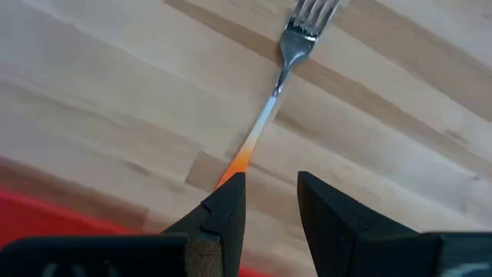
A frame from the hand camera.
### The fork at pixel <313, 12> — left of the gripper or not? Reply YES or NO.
NO

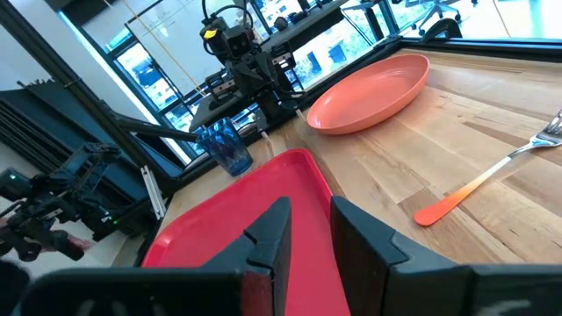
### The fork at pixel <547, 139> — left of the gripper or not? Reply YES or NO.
NO

